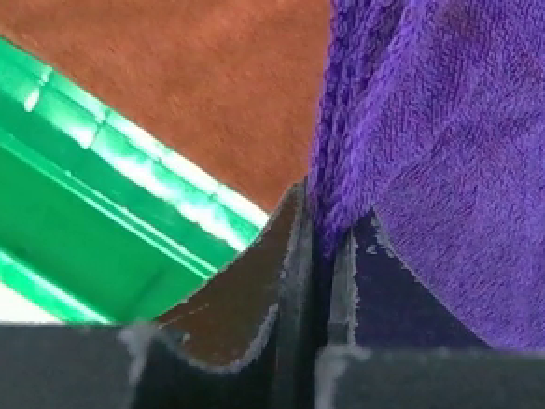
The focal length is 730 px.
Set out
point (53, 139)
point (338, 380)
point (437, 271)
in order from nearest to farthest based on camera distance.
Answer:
point (338, 380) < point (437, 271) < point (53, 139)

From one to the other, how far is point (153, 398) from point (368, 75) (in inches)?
4.27

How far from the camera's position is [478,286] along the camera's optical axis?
0.690 feet

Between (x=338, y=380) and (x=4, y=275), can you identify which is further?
(x=4, y=275)

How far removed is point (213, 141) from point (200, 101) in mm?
16

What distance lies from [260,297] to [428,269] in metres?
0.119

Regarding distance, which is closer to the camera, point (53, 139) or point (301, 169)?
point (301, 169)

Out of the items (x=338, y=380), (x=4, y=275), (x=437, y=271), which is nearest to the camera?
(x=338, y=380)

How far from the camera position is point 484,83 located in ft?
0.601

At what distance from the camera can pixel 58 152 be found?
12.22 inches

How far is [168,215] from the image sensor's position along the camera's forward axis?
1.017 feet

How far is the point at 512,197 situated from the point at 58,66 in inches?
6.80

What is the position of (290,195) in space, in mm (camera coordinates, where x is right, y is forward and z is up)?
(4, 140, 2)

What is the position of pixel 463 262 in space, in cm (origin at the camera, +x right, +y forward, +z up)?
(5.5, 20.7, -1.7)

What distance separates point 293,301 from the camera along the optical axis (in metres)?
0.090

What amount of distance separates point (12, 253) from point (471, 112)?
0.164 m

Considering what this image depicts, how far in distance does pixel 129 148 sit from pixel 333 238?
0.203 metres

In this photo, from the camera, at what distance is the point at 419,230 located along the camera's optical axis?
0.194 m

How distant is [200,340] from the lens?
7.7cm

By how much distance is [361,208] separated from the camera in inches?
5.14

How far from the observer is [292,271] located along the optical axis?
100 millimetres

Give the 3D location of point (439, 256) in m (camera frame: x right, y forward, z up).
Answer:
(0.047, 0.203, -0.015)
